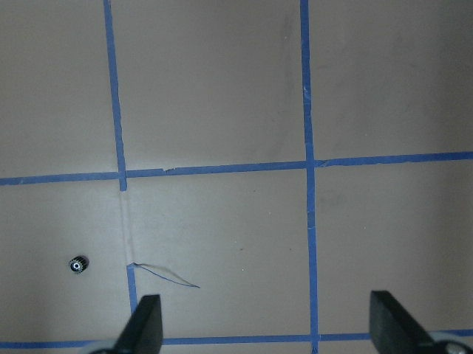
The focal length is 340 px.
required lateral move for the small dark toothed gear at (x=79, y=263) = left
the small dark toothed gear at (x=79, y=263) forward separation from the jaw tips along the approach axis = 295 mm
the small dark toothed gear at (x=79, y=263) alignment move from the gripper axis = 227 mm left and 93 mm down
